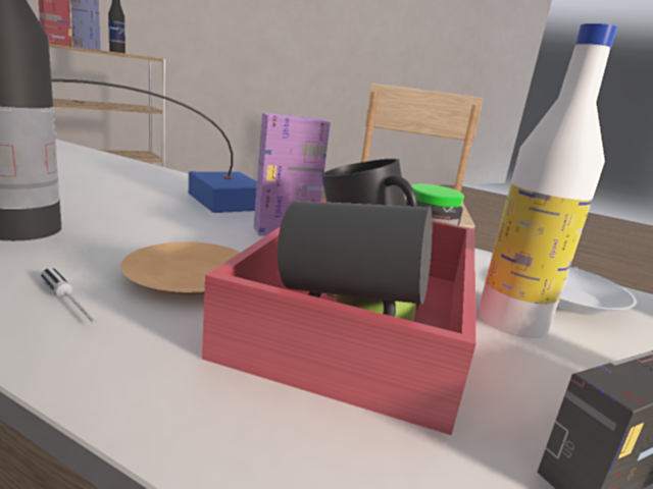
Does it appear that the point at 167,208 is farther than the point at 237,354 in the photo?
Yes

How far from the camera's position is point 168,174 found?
3.170 ft

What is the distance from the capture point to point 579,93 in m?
0.42

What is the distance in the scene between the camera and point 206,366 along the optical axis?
14.31 inches

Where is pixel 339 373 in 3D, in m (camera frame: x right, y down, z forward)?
(0.009, 0.095, 0.336)

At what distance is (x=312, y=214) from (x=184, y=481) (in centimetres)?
19.1

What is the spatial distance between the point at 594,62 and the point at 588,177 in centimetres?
10.2

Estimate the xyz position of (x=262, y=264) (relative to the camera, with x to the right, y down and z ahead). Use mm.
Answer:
(-60, 19, 430)

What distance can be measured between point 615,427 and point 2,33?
63.0 centimetres

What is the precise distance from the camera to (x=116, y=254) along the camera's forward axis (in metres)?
0.55

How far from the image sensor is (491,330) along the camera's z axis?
0.48 meters

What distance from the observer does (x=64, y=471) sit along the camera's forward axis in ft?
3.14

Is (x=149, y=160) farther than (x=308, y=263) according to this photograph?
Yes

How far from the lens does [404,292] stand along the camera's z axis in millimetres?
322

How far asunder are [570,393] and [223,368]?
9.66 inches

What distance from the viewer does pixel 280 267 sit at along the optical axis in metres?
0.34

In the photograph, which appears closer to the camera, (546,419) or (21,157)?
(546,419)

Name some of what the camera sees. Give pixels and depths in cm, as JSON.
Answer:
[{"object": "box", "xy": [288, 166], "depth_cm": 64.8}, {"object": "screwdriver", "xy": [61, 287], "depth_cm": 42.9}, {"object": "plate", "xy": [176, 265], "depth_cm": 52.8}, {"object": "mug", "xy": [356, 251], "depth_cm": 32.1}]
